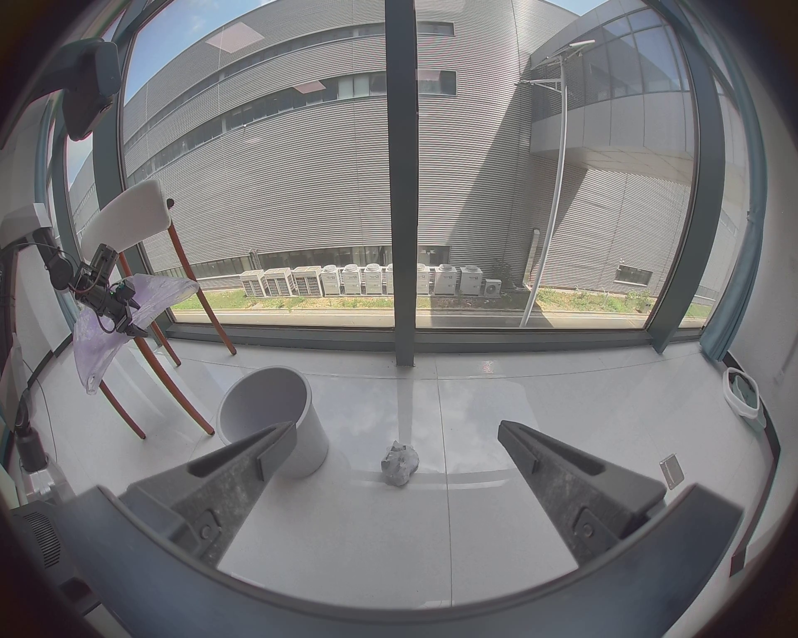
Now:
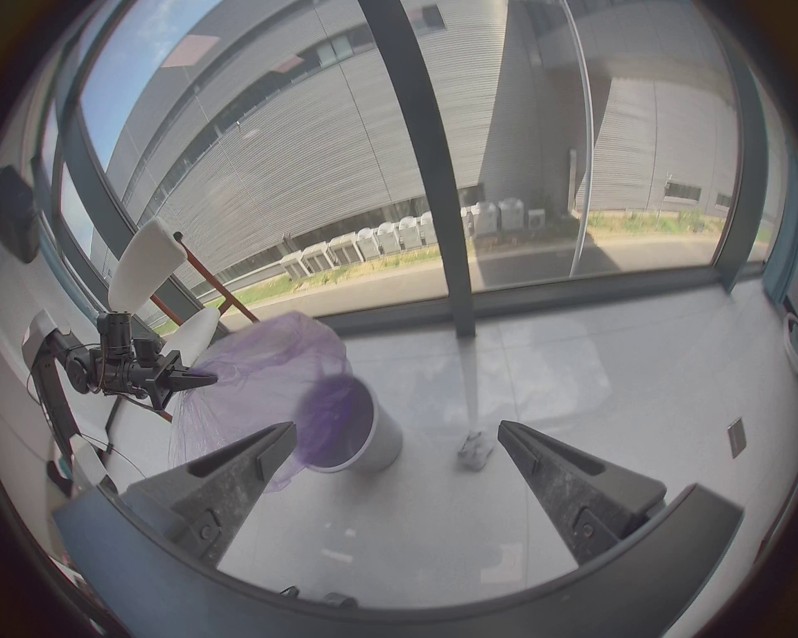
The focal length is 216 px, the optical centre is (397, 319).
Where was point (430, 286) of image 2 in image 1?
[379, 321]
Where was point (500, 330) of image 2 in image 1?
[438, 364]
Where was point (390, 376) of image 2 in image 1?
[326, 390]
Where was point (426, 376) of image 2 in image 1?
[361, 394]
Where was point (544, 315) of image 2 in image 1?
[478, 356]
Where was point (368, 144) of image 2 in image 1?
[356, 181]
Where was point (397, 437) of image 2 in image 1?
[324, 445]
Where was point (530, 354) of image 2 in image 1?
[460, 387]
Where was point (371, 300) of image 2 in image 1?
[323, 319]
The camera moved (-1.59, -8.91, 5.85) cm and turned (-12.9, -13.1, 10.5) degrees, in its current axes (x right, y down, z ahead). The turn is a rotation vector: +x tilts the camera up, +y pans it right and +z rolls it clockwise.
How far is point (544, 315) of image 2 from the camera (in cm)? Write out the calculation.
Same point in image 1: (478, 356)
Lens distortion: too large to triangulate
Depth ~ 67.9 cm
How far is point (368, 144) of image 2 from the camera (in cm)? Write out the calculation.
Same point in image 1: (356, 181)
Lens distortion: too large to triangulate
Depth ~ 46.2 cm
